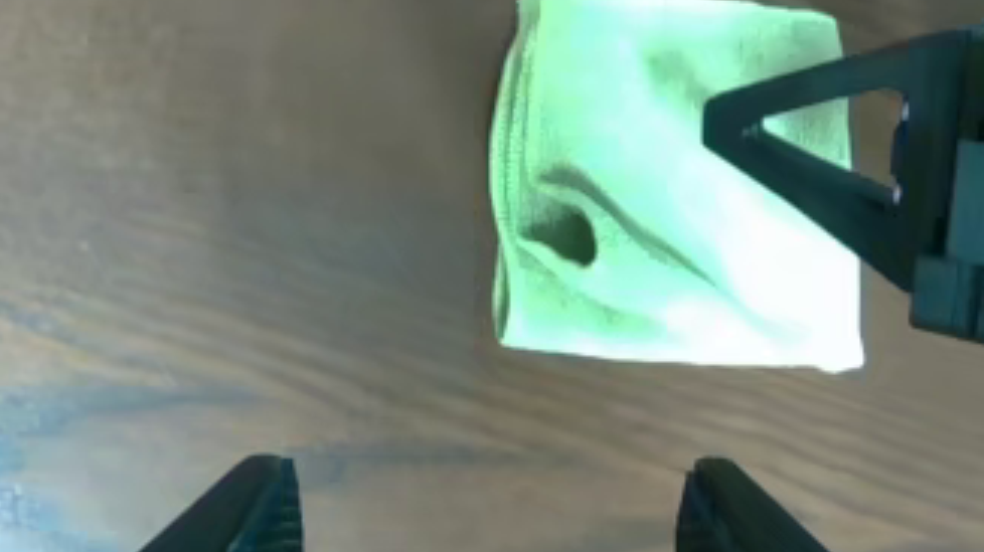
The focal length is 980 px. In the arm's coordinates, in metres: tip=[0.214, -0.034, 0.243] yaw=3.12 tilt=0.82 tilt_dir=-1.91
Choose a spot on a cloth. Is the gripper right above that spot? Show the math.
Cloth: at (665, 263)
Spot straight below the gripper: (236, 480)
Offset right in the image ≈ 0.143 m
Offset up in the image ≈ 0.076 m
Image right, in the arm's axes = (cos(yaw), sin(yaw)) = (cos(3.12), sin(3.12)) = (-1.000, 0.022)
Image up, in the arm's axes = (-sin(yaw), cos(yaw)) = (-0.022, -1.000)
Move = offset right × image right + offset up × image up = 0.143 × (-1.000, 0.022) + 0.076 × (-0.022, -1.000) = (-0.145, -0.073) m
Goal = tip + move = (0.214, -0.034) + (-0.145, -0.073) = (0.069, -0.107) m
Length of the move = √((-0.145)² + (-0.073)²) = 0.162 m
Lined up (within 0.02 m)? 0.162 ≥ 0.02, so no
